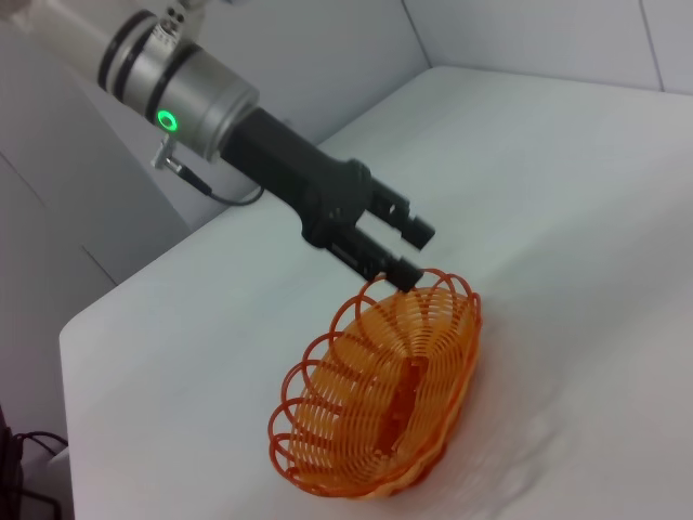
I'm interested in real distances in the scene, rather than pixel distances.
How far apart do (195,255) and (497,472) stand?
571 mm

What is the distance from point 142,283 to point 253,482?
451 millimetres

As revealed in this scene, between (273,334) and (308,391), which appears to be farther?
(273,334)

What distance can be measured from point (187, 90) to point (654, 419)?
0.341 m

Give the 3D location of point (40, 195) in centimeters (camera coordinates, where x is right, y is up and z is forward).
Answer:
(-59.8, 12.6, 126.5)

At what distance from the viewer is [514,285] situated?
1.764 feet

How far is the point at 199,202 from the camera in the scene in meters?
0.914

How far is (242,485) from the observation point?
513 mm

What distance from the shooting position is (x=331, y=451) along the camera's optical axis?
47.0 cm

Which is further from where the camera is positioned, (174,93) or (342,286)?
(342,286)

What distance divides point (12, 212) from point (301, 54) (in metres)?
0.685

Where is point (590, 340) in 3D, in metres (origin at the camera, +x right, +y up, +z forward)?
(0.165, -0.055, 0.461)

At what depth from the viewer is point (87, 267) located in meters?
1.352

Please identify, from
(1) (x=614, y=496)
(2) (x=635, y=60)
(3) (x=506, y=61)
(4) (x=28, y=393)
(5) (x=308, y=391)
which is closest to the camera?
(1) (x=614, y=496)

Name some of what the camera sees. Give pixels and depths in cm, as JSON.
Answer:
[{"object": "basket", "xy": [380, 401], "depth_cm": 49.1}, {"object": "green light", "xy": [160, 118], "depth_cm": 40.6}]

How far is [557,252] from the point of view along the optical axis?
0.543 metres

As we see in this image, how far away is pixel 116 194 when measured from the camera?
53.16 inches

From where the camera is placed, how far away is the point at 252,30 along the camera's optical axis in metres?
0.861
